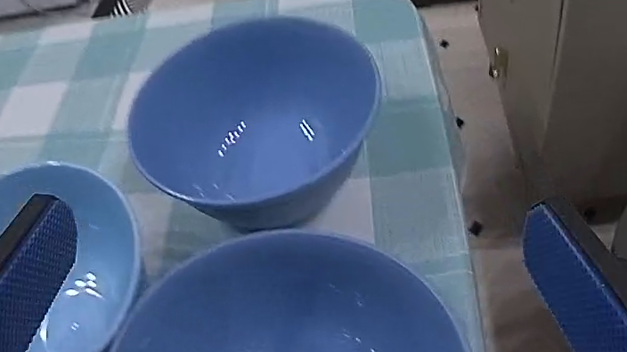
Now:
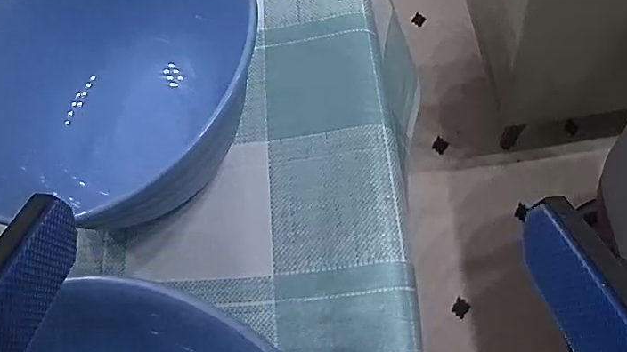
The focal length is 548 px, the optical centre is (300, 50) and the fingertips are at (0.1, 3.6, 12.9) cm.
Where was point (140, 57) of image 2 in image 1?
[271, 120]
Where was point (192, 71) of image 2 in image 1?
[322, 126]
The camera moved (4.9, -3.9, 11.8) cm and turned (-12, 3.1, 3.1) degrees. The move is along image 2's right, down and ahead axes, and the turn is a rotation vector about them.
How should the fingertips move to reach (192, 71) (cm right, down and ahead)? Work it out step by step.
In image 1: (322, 126)
Lens distortion: small
With the camera's turn undone = (322, 126) rotated by (12, -3.1, -3.1) degrees = (293, 10)
Disparity in x = 293 - 192 = 101 px
Pixels from centre = 293 - 300 = -7 px
Depth = (focal length * move right - pixels from centre * move ahead) / disparity = (548 * 4.9 - (-7) * 11.8) / 101 = (2685.2 - (-82.6)) / 101 = 2767.8 / 101 = 27.4 cm
Right of the camera = (x - centre x) * depth / focal length = (192 - 300) * 27.4 / 548 = -5.4 cm
Down from the camera = (y - centre y) * depth / focal length = (71 - 50) * 27.4 / 548 = 1.1 cm
From the fingertips = (right, down, depth) - fingertips = (-5.4, 1.1, 27.4) - (0.1, 3.6, 12.9) = (-5.5, -2.5, 14.5) cm
Between the fingers? no
